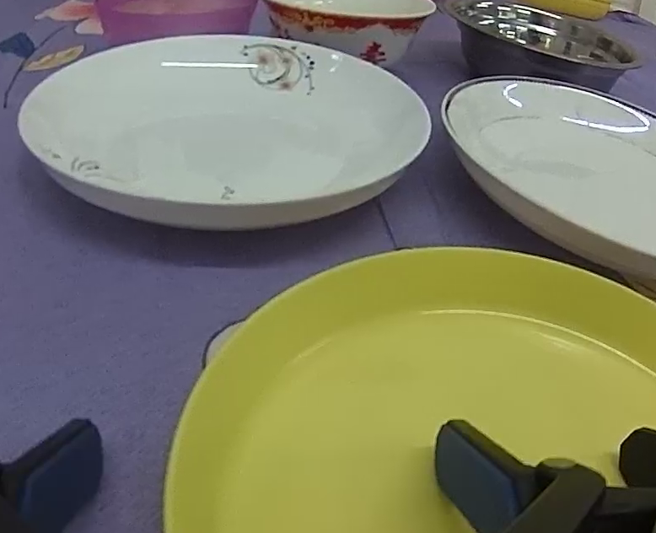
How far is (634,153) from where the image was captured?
0.32 m

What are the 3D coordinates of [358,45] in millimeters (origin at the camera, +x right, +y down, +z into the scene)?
(18, -124, 337)

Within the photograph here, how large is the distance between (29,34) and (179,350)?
341 mm

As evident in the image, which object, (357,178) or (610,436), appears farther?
(357,178)

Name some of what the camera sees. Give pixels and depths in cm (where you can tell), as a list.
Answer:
- flower-patterned plate (217,131): 29.2 cm
- yellow plate (438,392): 17.9 cm
- red-and-white bowl (345,14)
- blue-rimmed plate (604,174): 30.2 cm

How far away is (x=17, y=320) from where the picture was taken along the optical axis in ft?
0.59

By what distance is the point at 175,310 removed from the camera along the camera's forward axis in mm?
194

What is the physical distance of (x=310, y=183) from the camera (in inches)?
10.27

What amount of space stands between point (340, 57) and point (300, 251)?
0.456ft

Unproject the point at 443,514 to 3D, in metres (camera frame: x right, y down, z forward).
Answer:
(0.030, 0.062, 0.147)

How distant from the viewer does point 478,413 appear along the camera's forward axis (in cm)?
17.4

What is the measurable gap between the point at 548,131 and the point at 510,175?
0.06 meters

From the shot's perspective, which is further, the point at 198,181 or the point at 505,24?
the point at 505,24

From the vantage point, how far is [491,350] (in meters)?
0.19

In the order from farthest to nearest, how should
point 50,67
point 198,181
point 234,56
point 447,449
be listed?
1. point 50,67
2. point 234,56
3. point 198,181
4. point 447,449

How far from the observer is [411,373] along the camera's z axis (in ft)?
0.60

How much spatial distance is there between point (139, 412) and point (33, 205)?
0.12 metres

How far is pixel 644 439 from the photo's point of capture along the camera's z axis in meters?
0.15
